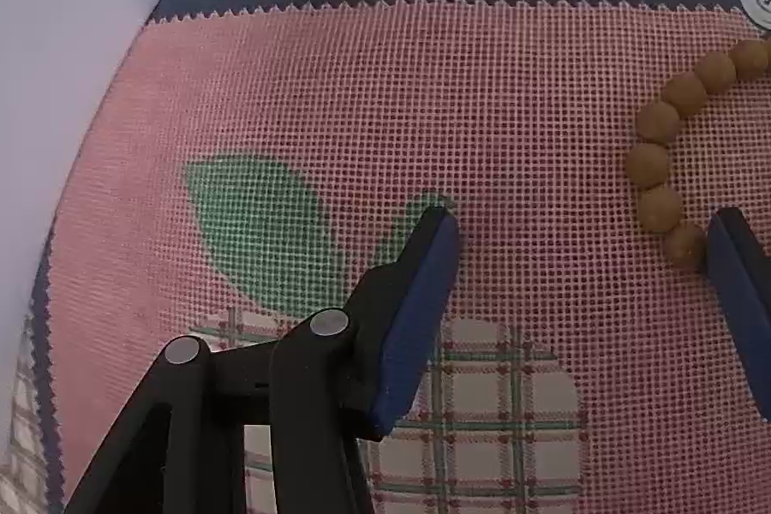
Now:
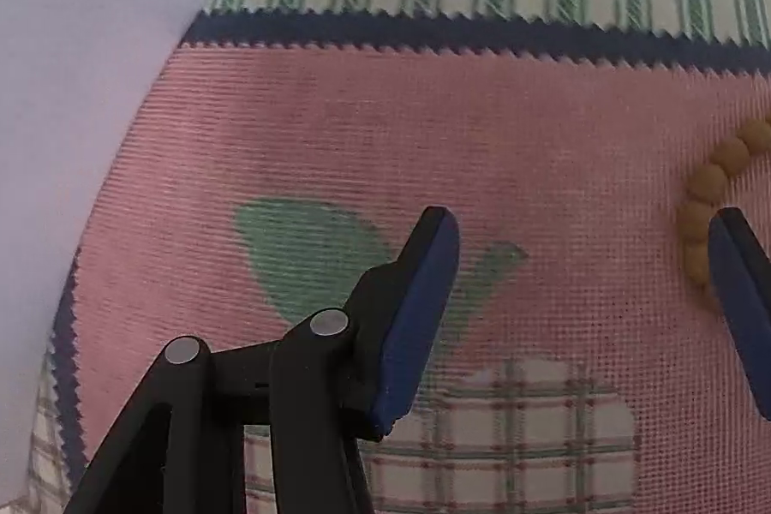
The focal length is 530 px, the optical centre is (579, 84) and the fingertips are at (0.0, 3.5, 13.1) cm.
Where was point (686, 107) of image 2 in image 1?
[634, 44]
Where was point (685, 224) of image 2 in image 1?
[635, 168]
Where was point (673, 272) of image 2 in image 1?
[622, 221]
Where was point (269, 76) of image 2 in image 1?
[220, 41]
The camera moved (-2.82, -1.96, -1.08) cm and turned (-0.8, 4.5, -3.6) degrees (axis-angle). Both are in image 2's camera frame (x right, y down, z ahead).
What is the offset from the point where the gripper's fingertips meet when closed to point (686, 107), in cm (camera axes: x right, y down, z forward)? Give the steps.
In image 1: (634, 44)
Lens distortion: small
Without the rotation = (634, 44) rotated by (0.8, -4.5, 3.6) degrees = (595, 39)
Shift in x = 595 − 686 = -91 px
Pixels from centre = 595 − 579 = 16 px
Depth = (focal length × move right − pixels from centre × move ahead) / shift = (530 × (-2.82) − 16 × (-1.08)) / (-91) = (-1494.6 − (-17.28)) / (-91) = -1477.32 / (-91) = 16.2 cm
Right of the camera = (x − centre x) × depth / focal length = (686 − 579) × 16.2 / 530 = 3.3 cm
Down from the camera = (y − centre y) × depth / focal length = (107 − 84) × 16.2 / 530 = 0.7 cm
Offset = (right, down, depth) − fingertips = (3.3, 0.7, 16.2) − (0.0, 3.5, 13.1) = (3.3, -2.8, 3.1) cm
Is that point where the fingertips would close? no
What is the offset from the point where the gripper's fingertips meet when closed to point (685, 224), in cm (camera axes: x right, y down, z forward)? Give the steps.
In image 1: (635, 168)
Lens distortion: small
Without the rotation = (635, 168) rotated by (0.8, -4.5, 3.6) degrees = (588, 162)
Shift in x = 588 − 685 = -97 px
Pixels from centre = 588 − 579 = 9 px
Depth = (focal length × move right − pixels from centre × move ahead) / shift = (530 × (-2.82) − 9 × (-1.08)) / (-97) = (-1494.6 − (-9.72)) / (-97) = -1484.88 / (-97) = 15.3 cm
Right of the camera ≈ 3.2 cm
Down from the camera ≈ 4.2 cm
Offset = (right, down, depth) − fingertips = (3.2, 4.2, 15.3) − (0.0, 3.5, 13.1) = (3.2, 0.7, 2.2) cm
Is that point where the fingertips would close? no
